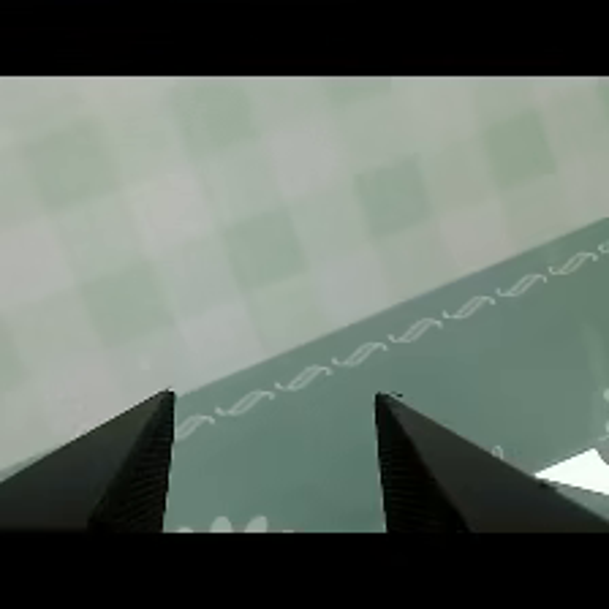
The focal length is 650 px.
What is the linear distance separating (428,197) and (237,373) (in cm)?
14.5

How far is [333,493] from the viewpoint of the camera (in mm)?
374

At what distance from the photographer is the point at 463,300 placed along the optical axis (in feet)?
1.24

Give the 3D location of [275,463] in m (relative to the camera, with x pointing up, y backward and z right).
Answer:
(-0.083, -0.366, -0.004)

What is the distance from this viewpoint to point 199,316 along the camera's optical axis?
349 mm

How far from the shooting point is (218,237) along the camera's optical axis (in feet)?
1.14

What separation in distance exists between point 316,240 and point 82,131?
0.13 m

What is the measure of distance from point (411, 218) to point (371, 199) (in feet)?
0.09

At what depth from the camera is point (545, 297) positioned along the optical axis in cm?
38.7

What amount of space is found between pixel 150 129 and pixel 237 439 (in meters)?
0.17

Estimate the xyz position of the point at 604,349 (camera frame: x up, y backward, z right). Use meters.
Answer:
(-0.021, -0.397, 0.195)

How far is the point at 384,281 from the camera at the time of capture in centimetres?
36.7

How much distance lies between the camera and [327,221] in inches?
14.08

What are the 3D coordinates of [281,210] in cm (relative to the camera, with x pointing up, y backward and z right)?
(5.6, -35.2, -0.1)

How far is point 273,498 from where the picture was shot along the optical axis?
14.47 inches

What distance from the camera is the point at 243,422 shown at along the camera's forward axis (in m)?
0.36

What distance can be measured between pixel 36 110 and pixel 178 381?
6.11 inches

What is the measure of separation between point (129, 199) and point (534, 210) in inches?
9.04
